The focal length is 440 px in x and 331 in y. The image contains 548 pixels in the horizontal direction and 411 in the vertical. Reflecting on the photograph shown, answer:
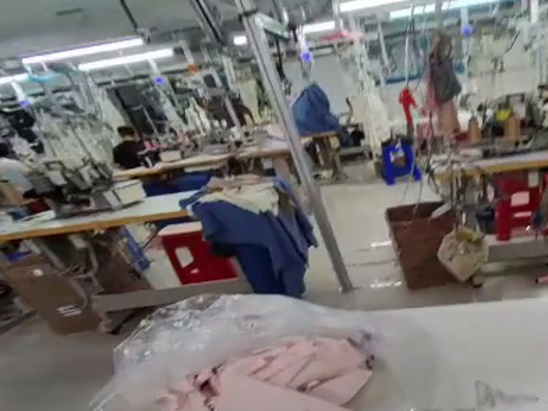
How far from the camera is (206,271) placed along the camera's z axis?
2.845 metres

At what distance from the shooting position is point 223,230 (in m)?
1.835

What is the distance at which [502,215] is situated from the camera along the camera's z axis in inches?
81.24

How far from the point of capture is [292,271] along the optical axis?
1829mm

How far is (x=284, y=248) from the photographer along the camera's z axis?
5.892 ft

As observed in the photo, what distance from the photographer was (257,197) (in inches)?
73.16

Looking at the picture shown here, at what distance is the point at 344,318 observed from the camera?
0.446 meters

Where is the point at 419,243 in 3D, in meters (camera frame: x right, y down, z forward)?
(0.631, 0.198, 1.874)

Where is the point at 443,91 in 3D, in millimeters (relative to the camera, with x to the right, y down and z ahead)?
(544, -483, 1483)

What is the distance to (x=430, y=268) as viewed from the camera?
184.2cm

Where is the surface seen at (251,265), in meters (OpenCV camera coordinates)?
(-0.097, 0.336, 1.945)

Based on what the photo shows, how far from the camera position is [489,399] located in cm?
30.8
